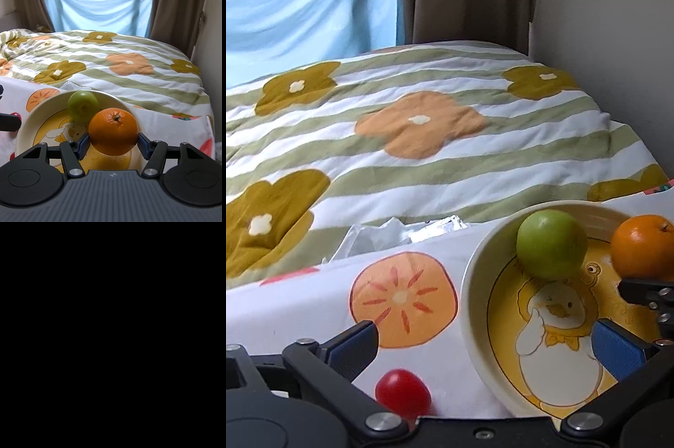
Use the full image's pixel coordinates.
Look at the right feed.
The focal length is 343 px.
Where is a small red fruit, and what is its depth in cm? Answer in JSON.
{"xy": [402, 394], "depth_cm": 18.9}
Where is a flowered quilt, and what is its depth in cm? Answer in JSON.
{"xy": [399, 135], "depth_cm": 69.1}
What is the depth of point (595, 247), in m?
0.289
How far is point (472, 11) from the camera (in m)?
1.125
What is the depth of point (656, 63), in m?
0.762
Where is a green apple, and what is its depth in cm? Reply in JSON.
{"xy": [552, 243], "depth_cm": 24.4}
